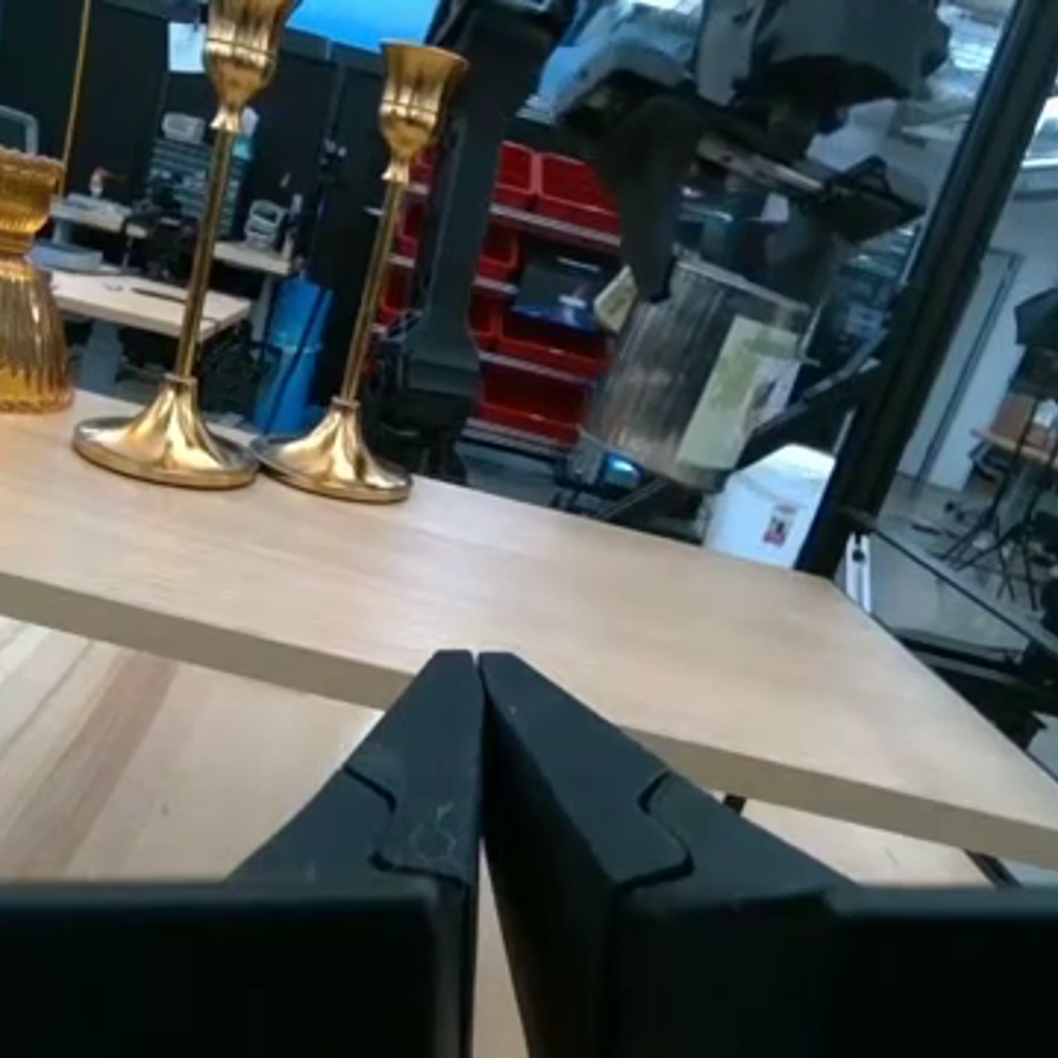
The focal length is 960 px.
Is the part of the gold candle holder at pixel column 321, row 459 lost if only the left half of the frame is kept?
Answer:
no
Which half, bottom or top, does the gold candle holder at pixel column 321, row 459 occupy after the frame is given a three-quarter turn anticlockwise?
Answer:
top
